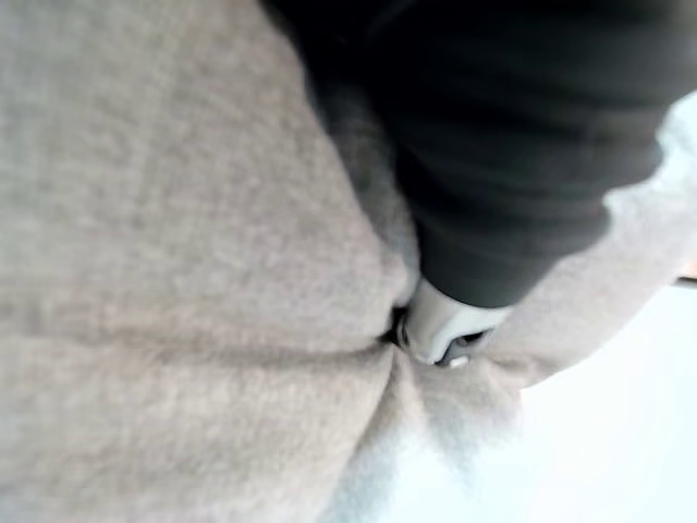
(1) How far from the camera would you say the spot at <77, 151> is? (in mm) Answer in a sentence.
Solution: The spot at <77, 151> lies at roughly 42 millimetres from the camera.
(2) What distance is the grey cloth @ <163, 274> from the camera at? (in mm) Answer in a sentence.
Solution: The range from the camera to the grey cloth @ <163, 274> is 40 millimetres.
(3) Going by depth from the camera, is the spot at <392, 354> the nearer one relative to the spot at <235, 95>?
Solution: No.
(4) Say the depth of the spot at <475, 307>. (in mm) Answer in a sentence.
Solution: From the viewpoint of this photo, the spot at <475, 307> is 77 millimetres away.
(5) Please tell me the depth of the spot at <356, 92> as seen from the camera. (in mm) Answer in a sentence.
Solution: The distance from the camera to the spot at <356, 92> is 63 millimetres.
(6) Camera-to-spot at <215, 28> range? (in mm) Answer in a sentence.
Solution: The estimated depth of the spot at <215, 28> from the camera is 46 millimetres.
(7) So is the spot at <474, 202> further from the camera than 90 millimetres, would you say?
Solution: No.
